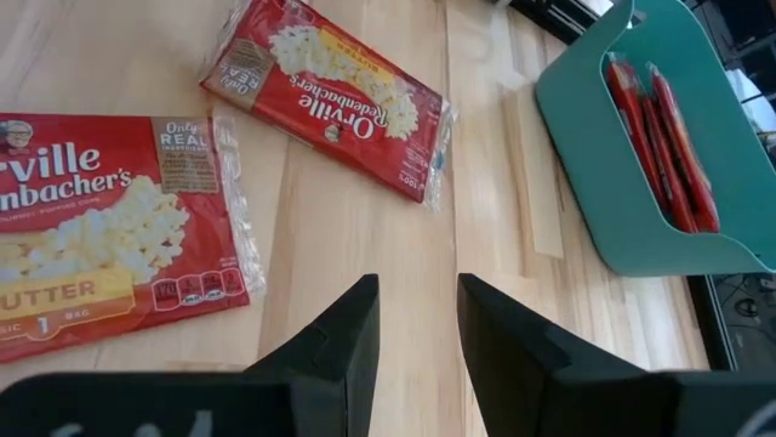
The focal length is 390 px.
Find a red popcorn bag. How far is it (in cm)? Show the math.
Pixel: (127, 247)
Edges: (131, 117), (131, 330)
Apparent size = 330 - 117 = 213 px
Real size ≈ 10.2 cm
Depth = focal length * real size / apparent size = 390 * 10.2 / 213 = 18.7 cm
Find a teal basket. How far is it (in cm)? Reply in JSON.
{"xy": [645, 249], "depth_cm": 35.6}
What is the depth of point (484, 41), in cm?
41.0
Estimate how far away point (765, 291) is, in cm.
227.7
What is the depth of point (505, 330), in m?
0.073
